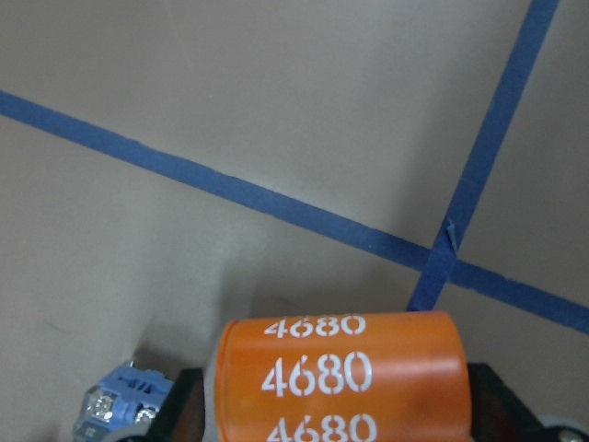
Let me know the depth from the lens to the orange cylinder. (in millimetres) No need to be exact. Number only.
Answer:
129
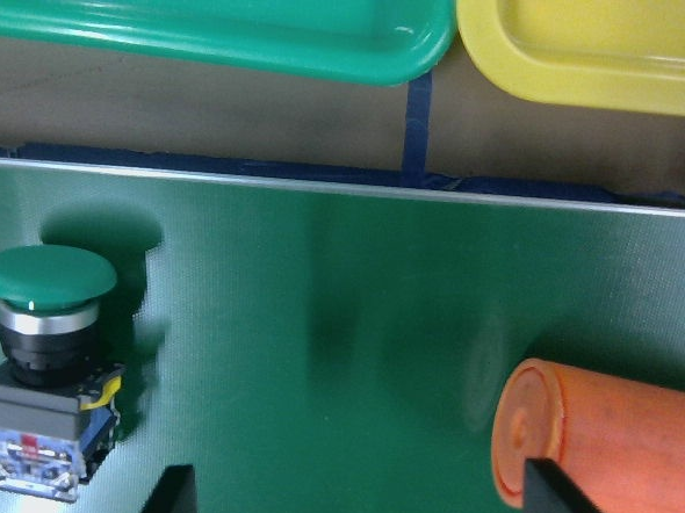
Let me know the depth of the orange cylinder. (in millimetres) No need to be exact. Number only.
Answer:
154
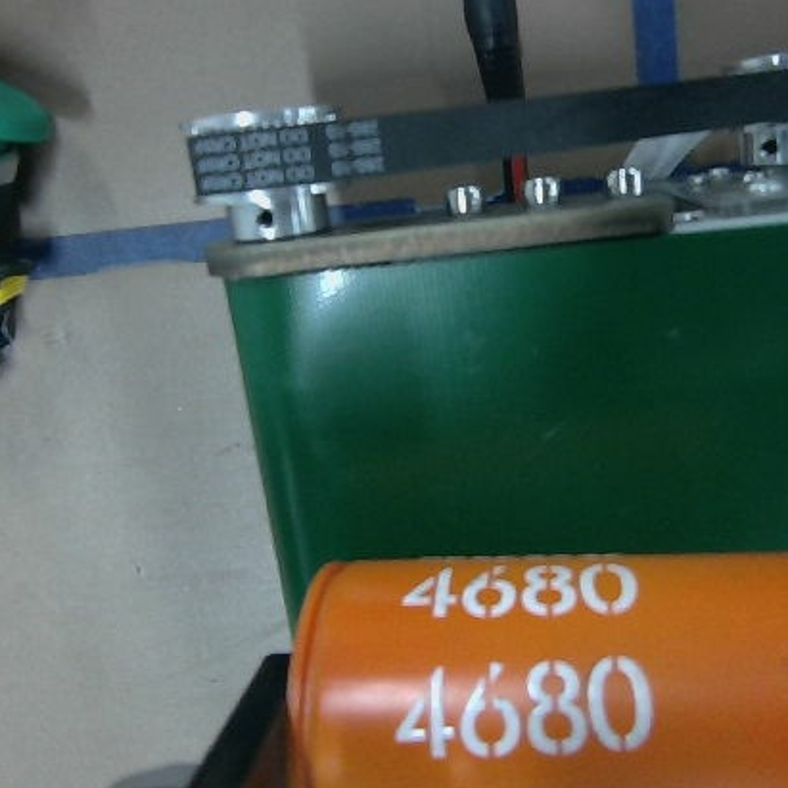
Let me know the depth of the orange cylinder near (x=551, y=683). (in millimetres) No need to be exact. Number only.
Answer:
124
